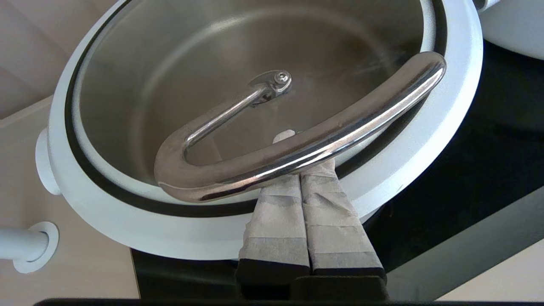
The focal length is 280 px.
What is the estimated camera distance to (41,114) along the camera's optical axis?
0.415m

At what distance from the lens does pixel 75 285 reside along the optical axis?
0.937ft

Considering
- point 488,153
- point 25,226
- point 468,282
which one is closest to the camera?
point 468,282

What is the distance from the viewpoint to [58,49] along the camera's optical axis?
1.248 feet

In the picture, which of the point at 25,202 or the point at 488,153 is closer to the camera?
the point at 488,153

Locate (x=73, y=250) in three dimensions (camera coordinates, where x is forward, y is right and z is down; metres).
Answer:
(0.308, -0.219, 0.102)

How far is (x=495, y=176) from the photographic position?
0.890 feet

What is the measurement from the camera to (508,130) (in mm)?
290

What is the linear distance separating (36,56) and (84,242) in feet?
0.877

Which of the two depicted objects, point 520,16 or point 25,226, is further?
point 25,226

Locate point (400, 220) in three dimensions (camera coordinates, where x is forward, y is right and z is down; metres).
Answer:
(0.268, 0.128, 0.059)

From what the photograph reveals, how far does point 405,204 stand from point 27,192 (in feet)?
1.525

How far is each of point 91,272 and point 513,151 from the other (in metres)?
0.456

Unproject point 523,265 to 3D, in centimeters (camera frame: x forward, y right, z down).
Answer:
(23.4, 21.8, 9.0)

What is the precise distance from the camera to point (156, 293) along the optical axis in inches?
10.59

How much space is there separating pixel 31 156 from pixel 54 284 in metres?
0.209

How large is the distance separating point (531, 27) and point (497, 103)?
0.076 metres

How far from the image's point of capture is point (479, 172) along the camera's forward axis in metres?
0.275

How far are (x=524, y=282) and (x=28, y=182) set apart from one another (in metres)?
0.565

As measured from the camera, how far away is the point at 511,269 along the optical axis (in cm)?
23.4

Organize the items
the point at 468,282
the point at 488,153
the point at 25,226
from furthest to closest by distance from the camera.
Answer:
the point at 25,226 → the point at 488,153 → the point at 468,282

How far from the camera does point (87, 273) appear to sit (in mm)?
290
